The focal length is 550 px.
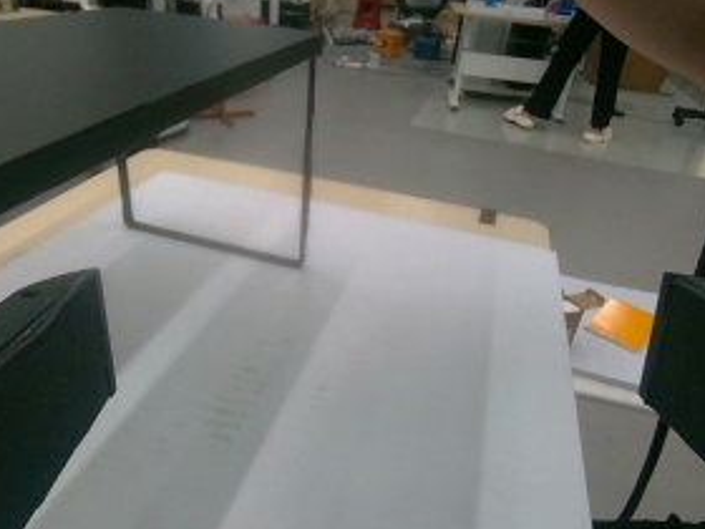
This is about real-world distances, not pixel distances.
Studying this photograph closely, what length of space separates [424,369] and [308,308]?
0.098m

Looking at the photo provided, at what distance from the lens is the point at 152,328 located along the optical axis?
36.7cm

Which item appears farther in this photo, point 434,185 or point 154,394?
point 434,185

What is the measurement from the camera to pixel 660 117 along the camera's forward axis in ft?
12.411

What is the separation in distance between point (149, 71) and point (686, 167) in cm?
327.7

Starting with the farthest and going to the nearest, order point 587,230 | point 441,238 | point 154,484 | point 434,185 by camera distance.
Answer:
point 434,185 → point 587,230 → point 441,238 → point 154,484

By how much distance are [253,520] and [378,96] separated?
3436 mm

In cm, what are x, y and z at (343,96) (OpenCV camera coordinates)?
(-5.9, -105.0, 340.2)

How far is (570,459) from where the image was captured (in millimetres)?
317

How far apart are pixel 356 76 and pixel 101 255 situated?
3.694 metres

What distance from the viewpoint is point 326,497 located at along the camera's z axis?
10.87 inches

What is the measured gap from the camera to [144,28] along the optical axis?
12.82 inches

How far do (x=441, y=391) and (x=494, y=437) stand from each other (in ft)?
0.137

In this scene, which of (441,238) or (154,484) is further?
(441,238)

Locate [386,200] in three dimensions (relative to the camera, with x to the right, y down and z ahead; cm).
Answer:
(3.6, -6.9, 59.0)

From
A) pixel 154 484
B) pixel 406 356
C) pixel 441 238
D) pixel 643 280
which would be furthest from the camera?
pixel 643 280

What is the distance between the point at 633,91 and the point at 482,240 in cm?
442.1

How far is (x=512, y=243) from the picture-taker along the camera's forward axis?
0.537m

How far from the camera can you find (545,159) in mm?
2795

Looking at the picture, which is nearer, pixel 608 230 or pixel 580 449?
pixel 580 449

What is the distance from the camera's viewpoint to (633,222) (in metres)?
2.247

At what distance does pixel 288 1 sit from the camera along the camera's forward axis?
364.8cm

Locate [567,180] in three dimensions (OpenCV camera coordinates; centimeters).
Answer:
(99.0, -39.2, 257.3)
